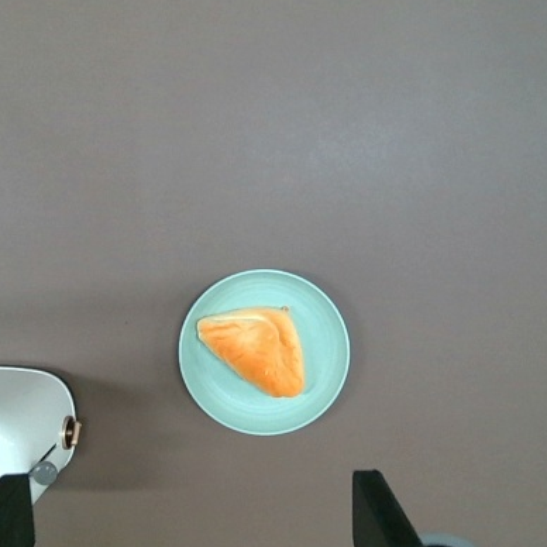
**Question:** width check, the bread at pixel (255, 340) vs 54 millimetres: is it wider
Yes or no?
**Answer:** Yes.

**Question:** Give the depth of the bread at pixel (255, 340) relative to the camera. (in millimetres) Tell me briefly.
**Answer:** Around 621 millimetres.

